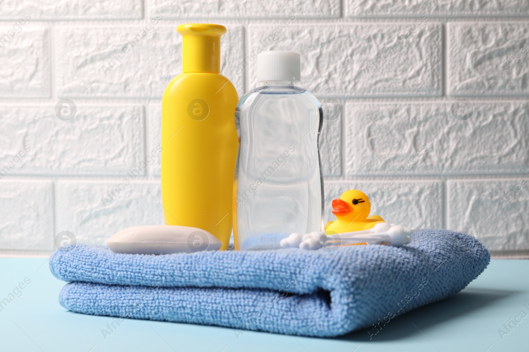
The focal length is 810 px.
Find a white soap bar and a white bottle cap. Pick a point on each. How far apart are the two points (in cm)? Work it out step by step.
White soap bar: at (162, 240), depth ≈ 58.4 cm
White bottle cap: at (278, 66), depth ≈ 62.8 cm
Offset across the image ≈ 15.7 cm
Depth offset = 62.8 - 58.4 = 4.4 cm
Total distance = √(offset across the image² + depth offset²) = √(15.7² + 4.4²) = 16.3 cm
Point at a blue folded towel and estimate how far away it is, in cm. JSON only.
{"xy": [272, 283], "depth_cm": 52.6}
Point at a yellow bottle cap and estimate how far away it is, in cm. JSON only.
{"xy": [201, 47], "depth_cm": 65.9}
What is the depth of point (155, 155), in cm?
86.2
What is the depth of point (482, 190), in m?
0.844
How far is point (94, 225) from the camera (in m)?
0.875
